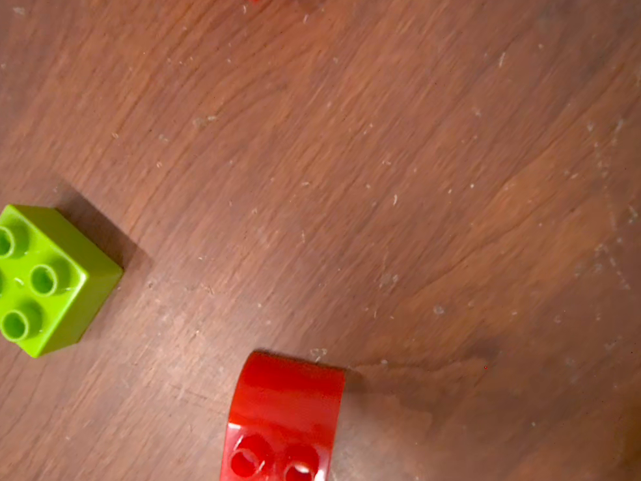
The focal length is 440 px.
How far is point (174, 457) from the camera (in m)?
0.152
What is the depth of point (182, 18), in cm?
13.3
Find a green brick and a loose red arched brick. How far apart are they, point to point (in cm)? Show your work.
Green brick: at (40, 279), depth ≈ 12.6 cm
Loose red arched brick: at (280, 455), depth ≈ 12.5 cm
Gap across the image ≈ 8.4 cm
Depth gap = 12.6 − 12.5 = 0.1 cm
Straight-line distance = √(gap across the image² + depth gap²) = √(8.4² + 0.1²) = 8.4 cm
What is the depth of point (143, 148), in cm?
13.9
